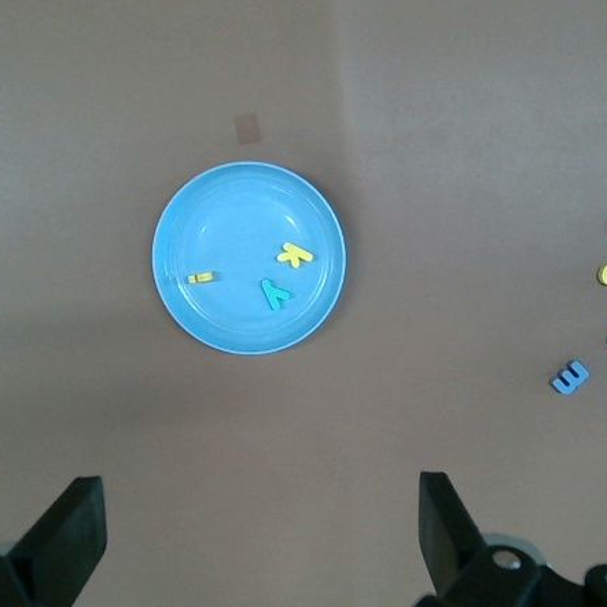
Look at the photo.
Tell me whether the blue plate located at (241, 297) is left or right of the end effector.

left

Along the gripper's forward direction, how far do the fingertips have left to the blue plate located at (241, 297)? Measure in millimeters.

405

